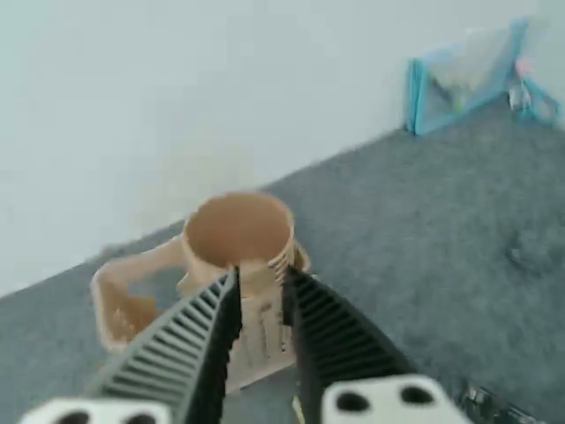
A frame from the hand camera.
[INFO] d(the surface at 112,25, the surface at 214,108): 0.136 m
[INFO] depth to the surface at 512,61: 0.640 m
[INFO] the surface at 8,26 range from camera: 0.316 m
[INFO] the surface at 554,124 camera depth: 0.650 m
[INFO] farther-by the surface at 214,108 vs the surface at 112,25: 0.105 m
